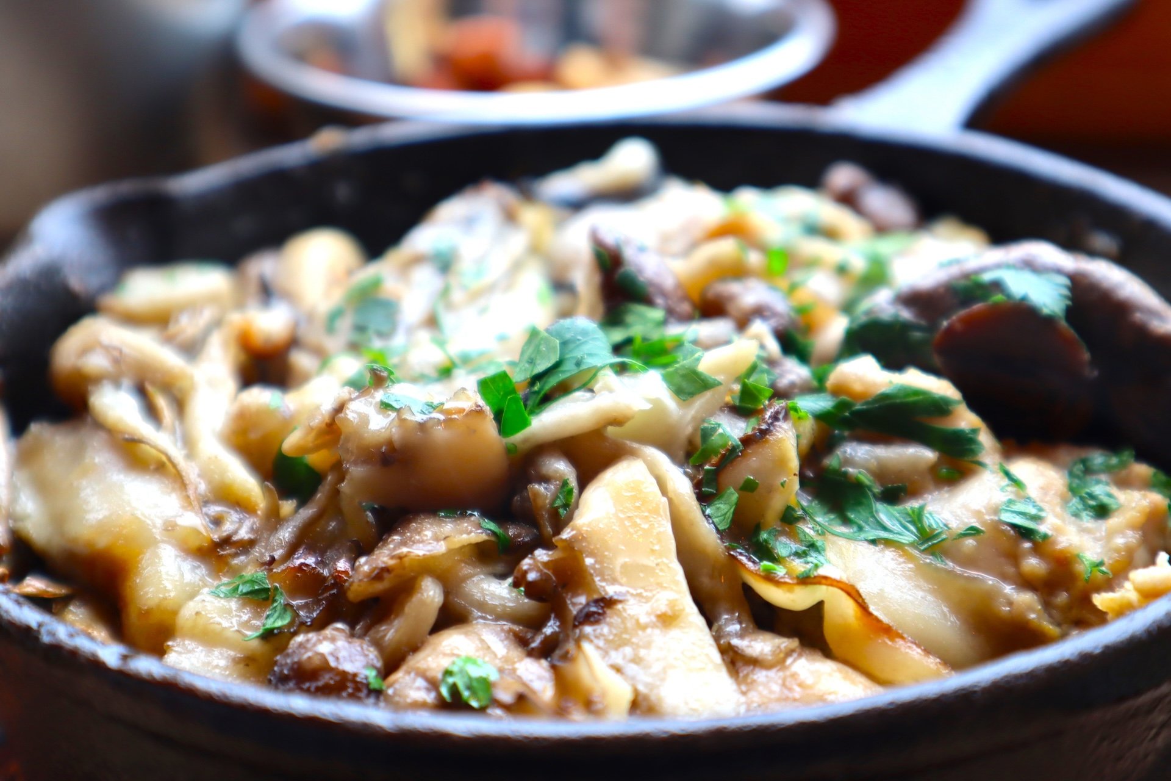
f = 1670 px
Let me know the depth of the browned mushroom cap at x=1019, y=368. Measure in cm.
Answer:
Depth: 25.8 centimetres.
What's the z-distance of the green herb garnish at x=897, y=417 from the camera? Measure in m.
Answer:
Close to 0.249 metres.
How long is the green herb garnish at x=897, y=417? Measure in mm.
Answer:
close to 27 millimetres
